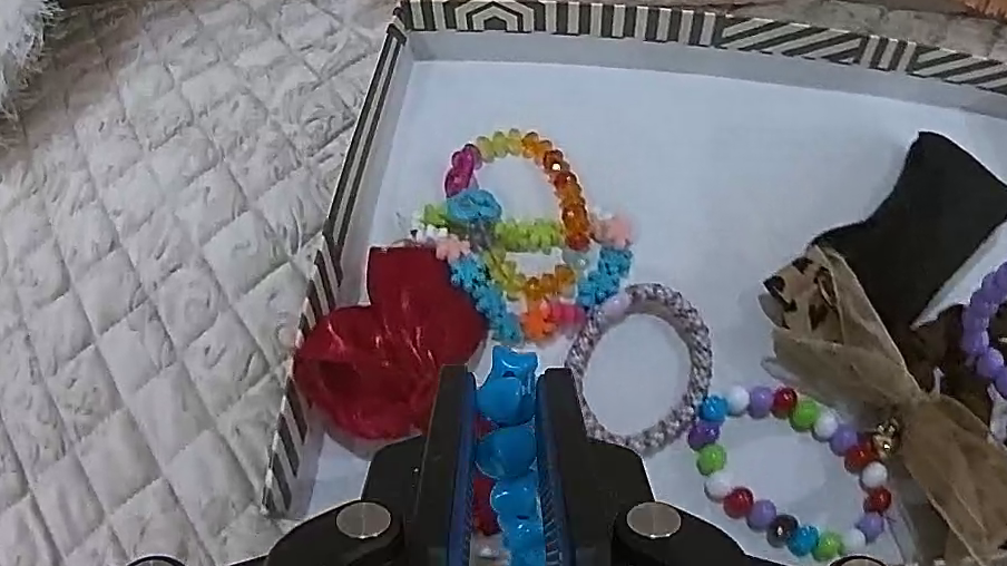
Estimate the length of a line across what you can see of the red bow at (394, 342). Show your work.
Physical size ≈ 6.6 cm
Edge pixels: (333, 423), (448, 272)
Size in the image = √((448 − 333)² + (423 − 272)²) = 190 px
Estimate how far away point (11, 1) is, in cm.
26.4
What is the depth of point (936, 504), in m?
0.178
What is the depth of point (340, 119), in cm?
31.3
